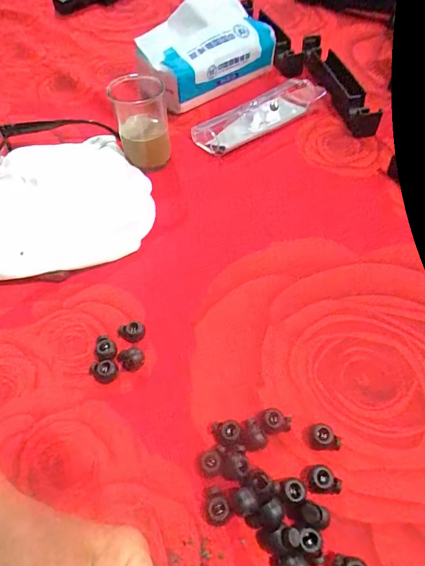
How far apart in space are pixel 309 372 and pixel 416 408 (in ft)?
0.234

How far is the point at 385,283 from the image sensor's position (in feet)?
1.015

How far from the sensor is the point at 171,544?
22.0 cm

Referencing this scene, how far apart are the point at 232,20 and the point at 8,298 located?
0.391m

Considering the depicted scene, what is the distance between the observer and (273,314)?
0.986ft

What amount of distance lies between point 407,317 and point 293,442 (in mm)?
129

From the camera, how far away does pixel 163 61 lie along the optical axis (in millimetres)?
429

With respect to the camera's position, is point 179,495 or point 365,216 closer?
point 179,495

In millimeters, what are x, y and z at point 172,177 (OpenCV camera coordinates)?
(-41, -108, 393)

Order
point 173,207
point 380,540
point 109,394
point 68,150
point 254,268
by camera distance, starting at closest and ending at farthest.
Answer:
point 380,540, point 109,394, point 254,268, point 173,207, point 68,150

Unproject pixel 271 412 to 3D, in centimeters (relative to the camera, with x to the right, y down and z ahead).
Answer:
(3.9, 8.4, 25.0)

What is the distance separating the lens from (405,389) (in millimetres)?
262

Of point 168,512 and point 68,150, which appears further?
point 68,150

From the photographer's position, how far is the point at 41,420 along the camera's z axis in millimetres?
260

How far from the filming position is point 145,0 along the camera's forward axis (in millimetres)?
662

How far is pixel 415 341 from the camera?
28.0cm

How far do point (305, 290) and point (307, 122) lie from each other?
0.227m

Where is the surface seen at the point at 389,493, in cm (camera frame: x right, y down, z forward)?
(10.6, 12.6, 22.9)

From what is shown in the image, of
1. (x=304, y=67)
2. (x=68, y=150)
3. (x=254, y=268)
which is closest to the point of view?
(x=254, y=268)

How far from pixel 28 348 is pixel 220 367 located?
5.79 inches

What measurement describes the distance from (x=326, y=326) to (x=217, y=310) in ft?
0.278

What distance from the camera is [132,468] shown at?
0.243m
